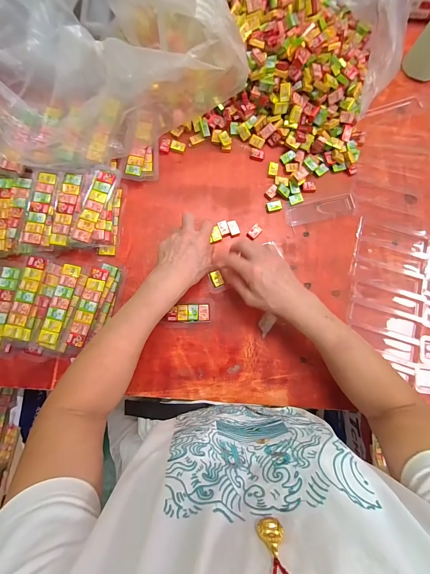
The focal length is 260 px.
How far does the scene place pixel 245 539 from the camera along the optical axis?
18.1 centimetres

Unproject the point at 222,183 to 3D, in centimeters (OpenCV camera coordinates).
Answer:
(1.3, -18.9, 46.8)

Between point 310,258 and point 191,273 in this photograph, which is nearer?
point 191,273

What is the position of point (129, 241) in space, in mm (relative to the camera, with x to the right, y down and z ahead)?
(-147, -78, 441)

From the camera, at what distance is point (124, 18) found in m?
0.422

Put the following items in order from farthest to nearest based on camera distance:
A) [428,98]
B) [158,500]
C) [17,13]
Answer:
1. [428,98]
2. [17,13]
3. [158,500]

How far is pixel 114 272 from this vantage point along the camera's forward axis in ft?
1.328

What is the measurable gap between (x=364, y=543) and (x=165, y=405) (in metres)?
0.307

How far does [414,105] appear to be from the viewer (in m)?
0.516

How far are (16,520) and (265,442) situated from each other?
22.0 cm

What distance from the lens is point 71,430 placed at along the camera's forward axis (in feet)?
0.846

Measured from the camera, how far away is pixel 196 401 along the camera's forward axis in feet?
1.342

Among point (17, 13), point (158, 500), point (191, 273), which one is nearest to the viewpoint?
point (158, 500)

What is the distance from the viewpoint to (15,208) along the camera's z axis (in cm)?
41.3

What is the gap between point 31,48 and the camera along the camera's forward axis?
39.9 cm

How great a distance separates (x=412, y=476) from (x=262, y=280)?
0.253 metres

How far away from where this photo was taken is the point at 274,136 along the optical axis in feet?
1.558

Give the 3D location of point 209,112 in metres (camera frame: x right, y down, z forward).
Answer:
(-0.011, -0.326, 0.478)

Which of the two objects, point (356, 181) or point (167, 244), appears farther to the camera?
point (356, 181)

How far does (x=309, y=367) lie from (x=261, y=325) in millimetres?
103

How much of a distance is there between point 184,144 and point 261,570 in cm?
54.8

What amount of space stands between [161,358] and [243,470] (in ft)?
0.701
